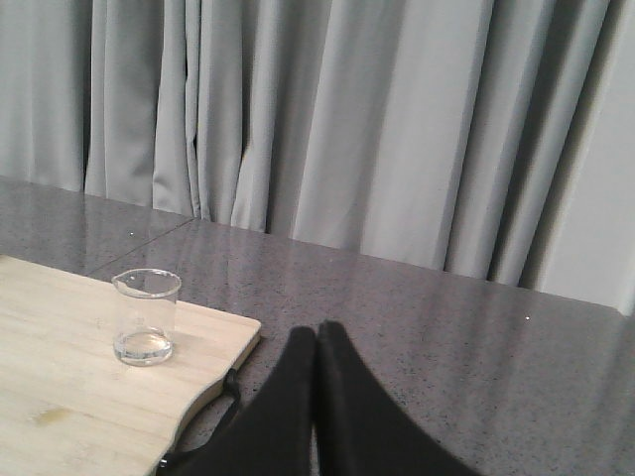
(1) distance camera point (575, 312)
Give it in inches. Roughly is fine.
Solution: 27in.
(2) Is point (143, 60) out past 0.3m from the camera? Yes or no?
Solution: Yes.
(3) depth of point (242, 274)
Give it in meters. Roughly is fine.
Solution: 0.62m.
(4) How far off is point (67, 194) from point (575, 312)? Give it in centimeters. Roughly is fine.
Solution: 81cm.
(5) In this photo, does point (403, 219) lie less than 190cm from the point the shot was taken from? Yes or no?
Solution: Yes.
